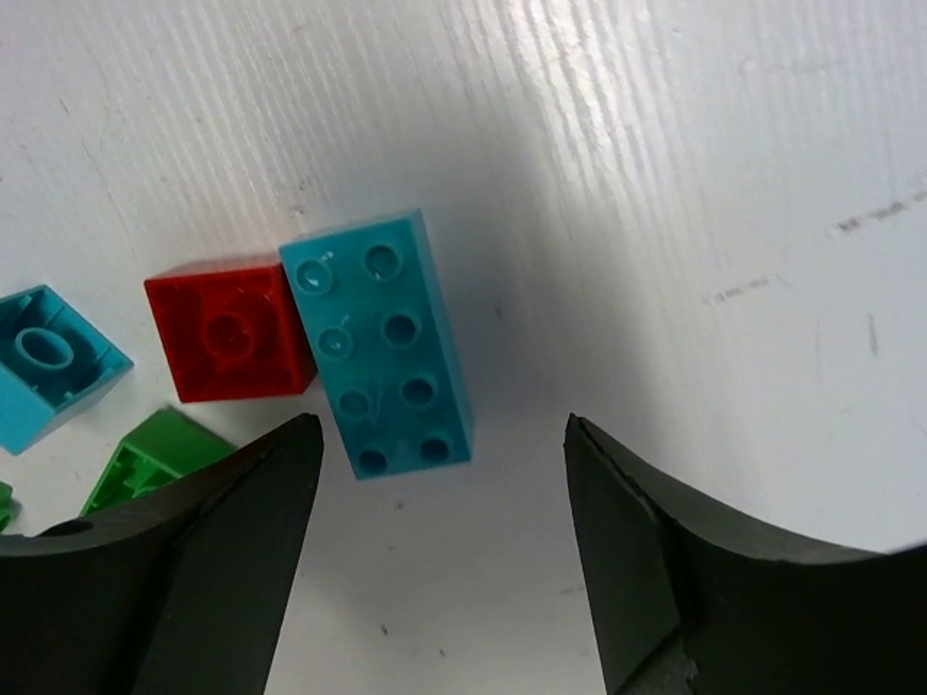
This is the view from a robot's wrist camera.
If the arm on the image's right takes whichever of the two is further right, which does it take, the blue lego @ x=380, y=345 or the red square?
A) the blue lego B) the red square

A)

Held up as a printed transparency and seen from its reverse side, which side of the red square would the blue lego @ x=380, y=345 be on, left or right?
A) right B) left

B)

